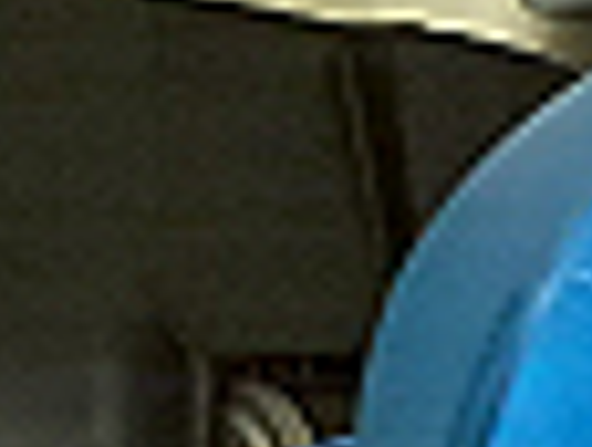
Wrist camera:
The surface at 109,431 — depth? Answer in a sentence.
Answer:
The surface at 109,431 has a depth from the camera of 47.5 cm.
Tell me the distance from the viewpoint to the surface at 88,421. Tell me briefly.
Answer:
The depth of the surface at 88,421 is 47.2 cm.
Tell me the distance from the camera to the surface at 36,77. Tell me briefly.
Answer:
The surface at 36,77 sits 49.9 cm from the camera.
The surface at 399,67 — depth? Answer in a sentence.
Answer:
The distance between the lens and the surface at 399,67 is 66.7 cm.
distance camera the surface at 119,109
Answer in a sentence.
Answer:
The estimated depth of the surface at 119,109 from the camera is 52.0 cm.
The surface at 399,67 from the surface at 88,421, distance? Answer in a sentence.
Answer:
Measured point to point, the surface at 399,67 and the surface at 88,421 are 33.6 cm apart.
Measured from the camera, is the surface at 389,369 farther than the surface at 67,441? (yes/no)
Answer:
No.
